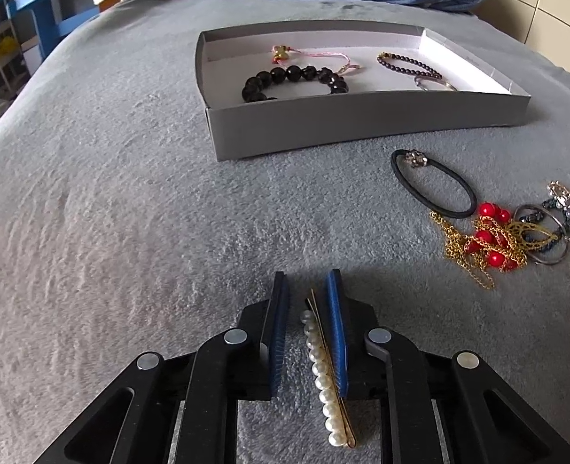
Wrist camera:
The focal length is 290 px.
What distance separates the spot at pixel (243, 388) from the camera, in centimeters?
6.8 centimeters
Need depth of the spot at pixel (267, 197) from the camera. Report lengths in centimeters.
15.0 centimeters
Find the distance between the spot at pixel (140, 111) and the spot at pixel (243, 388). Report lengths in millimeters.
228 millimeters
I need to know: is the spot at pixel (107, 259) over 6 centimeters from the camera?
yep
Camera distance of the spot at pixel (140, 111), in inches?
8.2 inches
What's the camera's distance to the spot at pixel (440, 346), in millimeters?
100 millimeters
